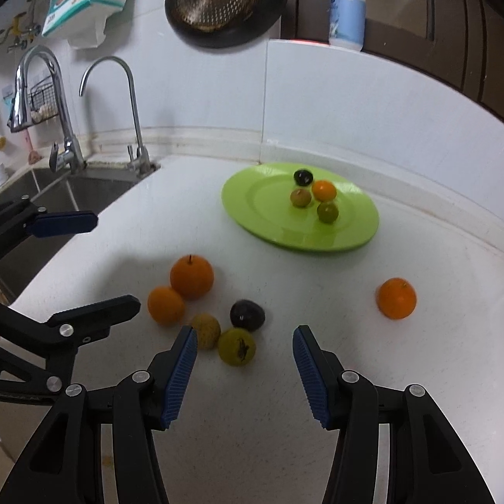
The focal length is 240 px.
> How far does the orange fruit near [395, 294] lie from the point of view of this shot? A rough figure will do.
187 mm
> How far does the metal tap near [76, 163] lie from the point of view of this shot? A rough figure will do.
477 mm
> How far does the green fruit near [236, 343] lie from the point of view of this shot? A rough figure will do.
160 mm
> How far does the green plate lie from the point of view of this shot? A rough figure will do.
327 mm
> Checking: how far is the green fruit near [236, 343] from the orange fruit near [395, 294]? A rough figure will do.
149 mm
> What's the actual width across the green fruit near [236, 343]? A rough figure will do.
27 mm
